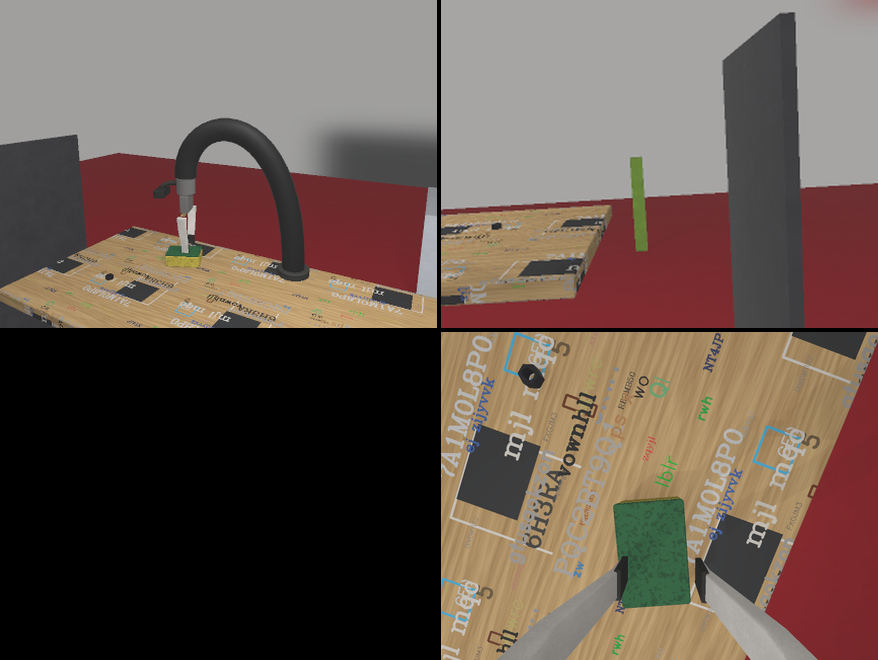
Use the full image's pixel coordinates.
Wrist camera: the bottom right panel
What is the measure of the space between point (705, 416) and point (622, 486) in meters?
0.121

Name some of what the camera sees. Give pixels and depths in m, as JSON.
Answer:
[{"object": "nut", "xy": [527, 374], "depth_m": 0.193}, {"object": "sponge", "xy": [653, 551], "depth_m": 0.168}]

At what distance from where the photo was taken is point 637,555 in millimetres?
168

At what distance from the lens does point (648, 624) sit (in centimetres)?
21.3

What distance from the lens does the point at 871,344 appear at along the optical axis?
0.192m

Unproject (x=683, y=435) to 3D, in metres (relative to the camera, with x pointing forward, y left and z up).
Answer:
(0.199, -0.027, 0.068)

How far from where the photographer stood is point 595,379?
197 millimetres

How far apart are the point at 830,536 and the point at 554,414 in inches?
51.09

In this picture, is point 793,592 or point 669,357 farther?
point 793,592

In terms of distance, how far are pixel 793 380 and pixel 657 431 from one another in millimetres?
158

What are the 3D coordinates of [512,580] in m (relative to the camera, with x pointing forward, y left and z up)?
(0.211, 0.173, -0.099)

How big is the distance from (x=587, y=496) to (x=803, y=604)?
1.289 m

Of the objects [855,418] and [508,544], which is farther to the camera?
[855,418]

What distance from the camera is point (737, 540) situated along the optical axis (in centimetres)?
20.6

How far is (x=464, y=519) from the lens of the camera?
207 millimetres

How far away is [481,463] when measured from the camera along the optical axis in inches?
8.01

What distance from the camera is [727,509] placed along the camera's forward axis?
20.4 cm

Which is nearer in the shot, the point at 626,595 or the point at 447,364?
the point at 626,595
